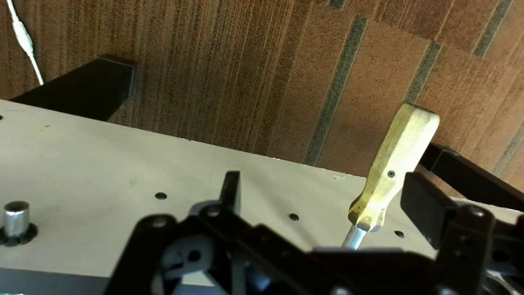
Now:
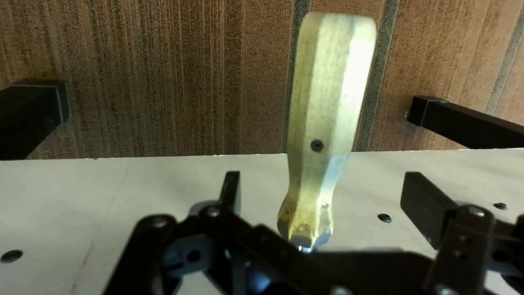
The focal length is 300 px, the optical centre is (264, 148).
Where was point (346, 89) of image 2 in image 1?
[415, 148]
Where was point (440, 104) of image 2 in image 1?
[453, 156]
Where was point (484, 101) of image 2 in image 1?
[492, 162]
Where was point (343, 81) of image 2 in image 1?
[415, 144]
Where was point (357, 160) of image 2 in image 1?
hidden
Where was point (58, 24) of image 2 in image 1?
[147, 15]
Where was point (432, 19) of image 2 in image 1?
[462, 80]
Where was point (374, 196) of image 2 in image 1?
[392, 217]
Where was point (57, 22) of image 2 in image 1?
[146, 13]
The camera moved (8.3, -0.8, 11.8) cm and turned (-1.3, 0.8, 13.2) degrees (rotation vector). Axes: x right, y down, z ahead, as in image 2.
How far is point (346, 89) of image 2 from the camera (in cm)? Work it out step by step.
Match in image 1: (415, 148)
Lens distortion: small
Corrected for the turn = (415, 148) rotated by (1.3, -0.8, -13.2) degrees = (405, 107)
Parallax in x = 405 - 346 = 59 px
Pixels from centre = 405 - 264 = 141 px
Depth = (focal length × move right - pixels from centre × move ahead) / parallax = (300 × 8.3 - 141 × 11.8) / 59 = (2490 - 1663.8) / 59 = 826.2 / 59 = 14.0 cm
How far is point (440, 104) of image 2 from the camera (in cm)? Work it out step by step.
Match in image 1: (453, 156)
Lens distortion: small
Corrected for the turn = (453, 156) rotated by (1.3, -0.8, -13.2) degrees = (444, 107)
Parallax in x = 444 - 440 = 4 px, too small to triangulate
Depth by eye ≈ 108.0 cm
